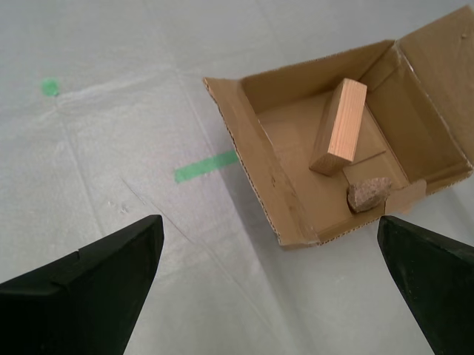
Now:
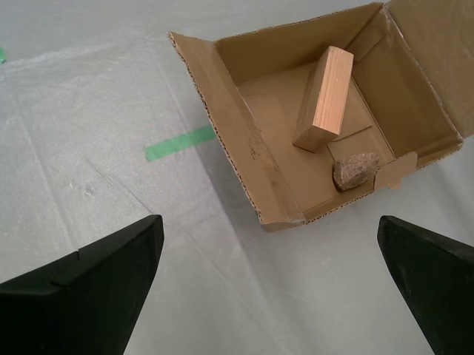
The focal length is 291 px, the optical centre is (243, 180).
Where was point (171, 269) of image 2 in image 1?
[195, 282]
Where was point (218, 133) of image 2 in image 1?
[243, 165]
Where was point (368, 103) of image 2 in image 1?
[382, 130]
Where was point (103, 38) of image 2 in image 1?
[139, 72]
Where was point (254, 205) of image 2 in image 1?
[274, 228]
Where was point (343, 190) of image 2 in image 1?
[357, 212]
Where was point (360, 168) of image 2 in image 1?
[373, 192]
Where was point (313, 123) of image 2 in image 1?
[328, 151]
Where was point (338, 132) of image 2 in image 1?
[351, 158]
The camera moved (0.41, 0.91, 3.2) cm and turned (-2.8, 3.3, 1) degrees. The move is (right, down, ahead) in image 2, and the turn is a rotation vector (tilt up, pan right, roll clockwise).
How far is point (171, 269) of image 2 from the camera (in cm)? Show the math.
Same point in image 1: (195, 282)
Lens distortion: small
Without the rotation = (195, 282) rotated by (2.8, -3.3, -1) degrees = (180, 268)
Shift in x = 180 - 171 = 9 px, too small to triangulate
Depth by eye ≈ 32.8 cm
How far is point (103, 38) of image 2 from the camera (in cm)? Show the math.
Same point in image 1: (139, 72)
Lens distortion: small
Without the rotation = (139, 72) rotated by (2.8, -3.3, -1) degrees = (115, 55)
Shift in y = 55 - 38 = 17 px
Pixels from centre = 55 - 180 = -125 px
Depth = (focal length * move down - pixels from centre * move ahead) / shift = (291 * 0.91 - (-125) * 3.2) / 17 = (264.81 - (-400)) / 17 = 664.81 / 17 = 39.1 cm
